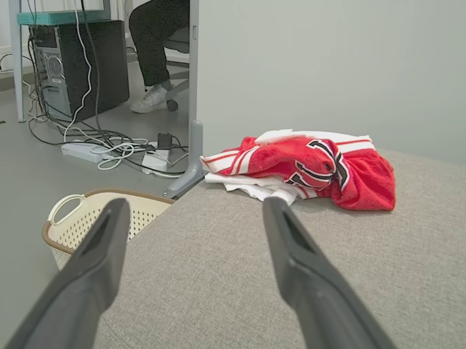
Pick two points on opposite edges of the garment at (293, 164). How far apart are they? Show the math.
Physical size ≈ 20.4 cm
Opposite edges: (211, 155), (393, 177)
Size in the image = √((393 - 211)² + (177 - 155)²) = 183 px
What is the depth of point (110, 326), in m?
0.25
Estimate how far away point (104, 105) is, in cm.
187.8
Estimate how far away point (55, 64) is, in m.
1.57
